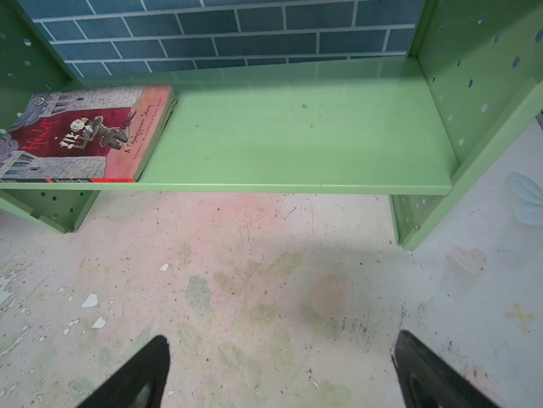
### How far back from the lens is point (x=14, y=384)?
Approx. 10.4 inches

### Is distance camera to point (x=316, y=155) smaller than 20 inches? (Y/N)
Y

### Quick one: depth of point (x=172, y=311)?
Approx. 11.2 inches

